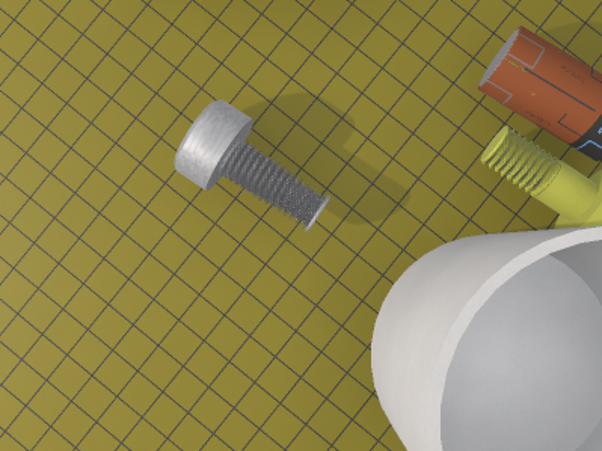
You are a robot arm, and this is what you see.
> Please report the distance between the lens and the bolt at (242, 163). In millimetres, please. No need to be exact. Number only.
233
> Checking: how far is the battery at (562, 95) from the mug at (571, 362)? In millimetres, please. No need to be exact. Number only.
97
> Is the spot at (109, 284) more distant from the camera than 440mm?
no
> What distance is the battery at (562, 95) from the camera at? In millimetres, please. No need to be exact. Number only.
232
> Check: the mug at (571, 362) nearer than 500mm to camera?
yes
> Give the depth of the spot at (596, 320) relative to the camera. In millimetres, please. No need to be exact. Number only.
251
